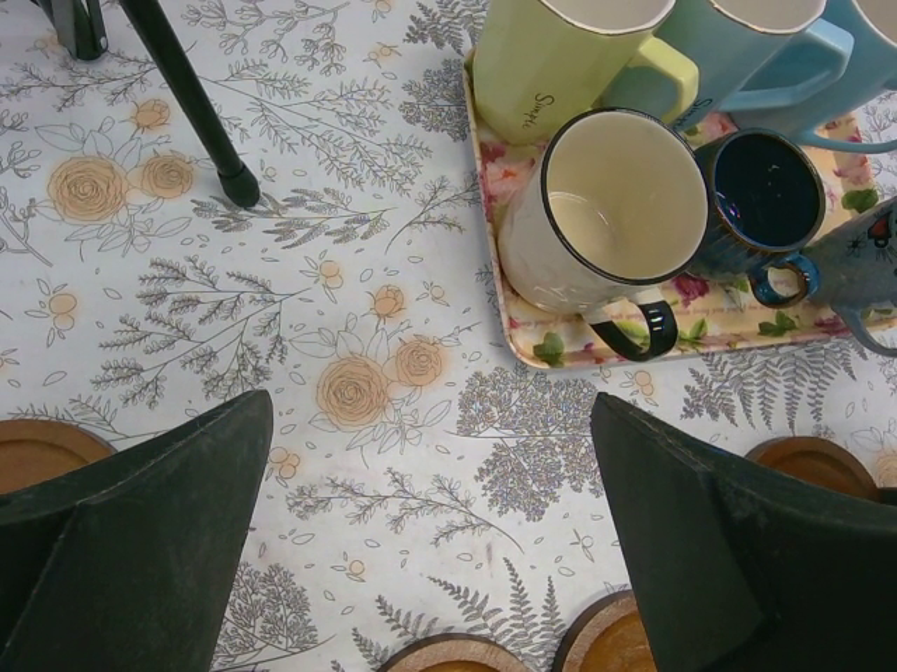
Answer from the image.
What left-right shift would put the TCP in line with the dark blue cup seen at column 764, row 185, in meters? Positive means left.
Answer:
-0.197
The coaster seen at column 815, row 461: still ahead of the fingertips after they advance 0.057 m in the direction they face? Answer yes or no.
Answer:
Yes.
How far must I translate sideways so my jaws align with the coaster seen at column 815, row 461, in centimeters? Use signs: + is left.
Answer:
-24.3
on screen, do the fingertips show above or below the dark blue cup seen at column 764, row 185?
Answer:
Below.
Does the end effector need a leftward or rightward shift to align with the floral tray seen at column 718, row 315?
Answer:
right
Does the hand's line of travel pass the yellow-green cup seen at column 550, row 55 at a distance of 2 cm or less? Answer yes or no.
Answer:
No.
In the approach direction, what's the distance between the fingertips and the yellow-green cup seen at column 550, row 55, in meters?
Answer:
0.188
